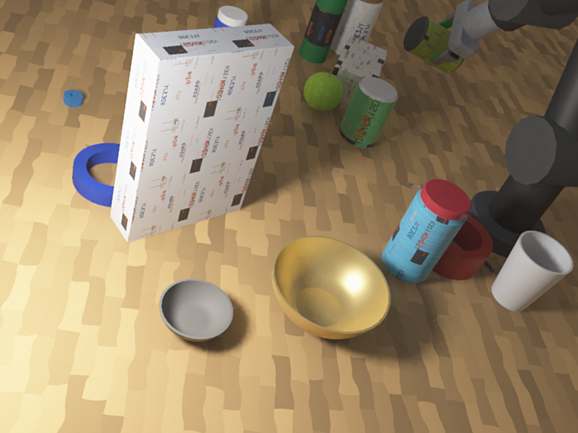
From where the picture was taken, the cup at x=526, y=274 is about 88.6 centimeters away.
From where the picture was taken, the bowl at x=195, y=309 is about 76.7 centimeters away.
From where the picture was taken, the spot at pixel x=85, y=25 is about 116.2 centimeters away.
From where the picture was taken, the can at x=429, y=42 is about 121.0 centimeters away.
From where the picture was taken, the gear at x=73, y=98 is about 97.4 centimeters away.
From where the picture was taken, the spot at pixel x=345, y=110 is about 121.6 centimeters away.
